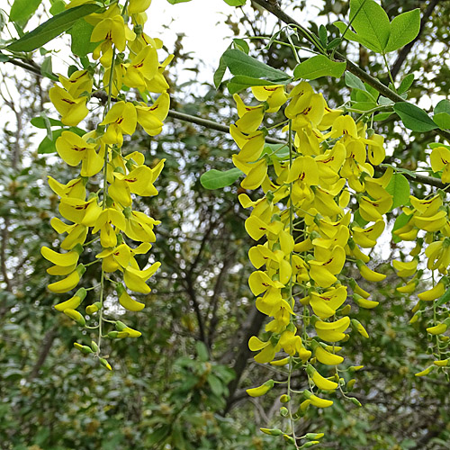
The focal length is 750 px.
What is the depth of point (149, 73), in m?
0.38
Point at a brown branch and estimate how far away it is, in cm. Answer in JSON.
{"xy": [243, 354], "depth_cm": 125.8}
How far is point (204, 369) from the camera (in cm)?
105.0
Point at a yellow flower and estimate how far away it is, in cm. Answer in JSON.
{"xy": [79, 153], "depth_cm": 38.4}
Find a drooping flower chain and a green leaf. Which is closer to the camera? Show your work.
Drooping flower chain: at (309, 233), depth ≈ 41.3 cm
Green leaf: at (52, 28), depth ≈ 36.6 cm
Comparison: 36.6 < 41.3
Answer: green leaf
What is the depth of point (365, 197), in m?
0.46
